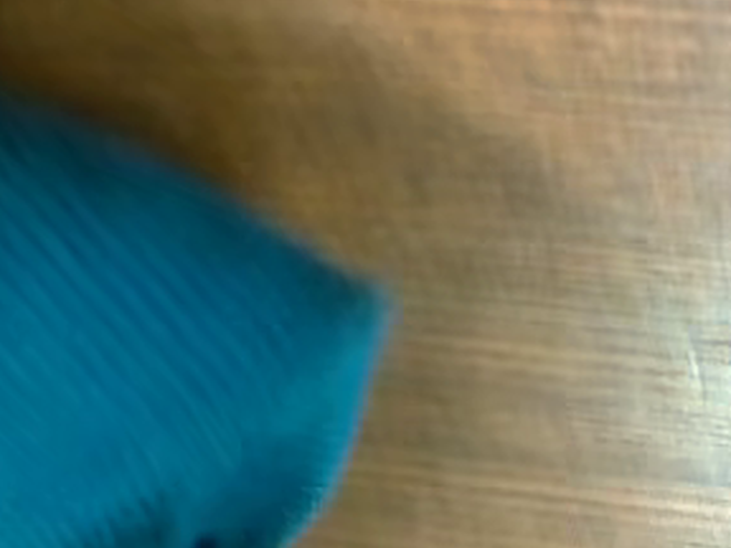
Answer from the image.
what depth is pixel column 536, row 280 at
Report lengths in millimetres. 96 mm.
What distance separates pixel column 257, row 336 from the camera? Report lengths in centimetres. 9.0 cm.
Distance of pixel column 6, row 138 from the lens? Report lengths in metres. 0.078 m.
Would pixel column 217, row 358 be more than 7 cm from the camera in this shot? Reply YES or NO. YES.
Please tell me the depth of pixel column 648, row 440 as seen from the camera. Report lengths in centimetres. 10.6 cm.
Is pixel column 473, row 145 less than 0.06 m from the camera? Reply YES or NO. NO.
